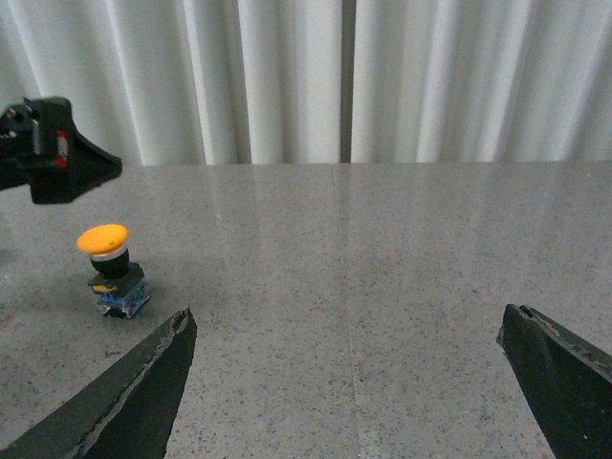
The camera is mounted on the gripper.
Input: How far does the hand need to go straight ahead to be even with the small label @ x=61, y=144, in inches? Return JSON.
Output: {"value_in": 6.8}
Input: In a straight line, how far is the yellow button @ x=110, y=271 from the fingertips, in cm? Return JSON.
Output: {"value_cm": 26.8}
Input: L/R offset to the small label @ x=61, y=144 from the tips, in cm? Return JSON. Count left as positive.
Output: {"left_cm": 17.3}
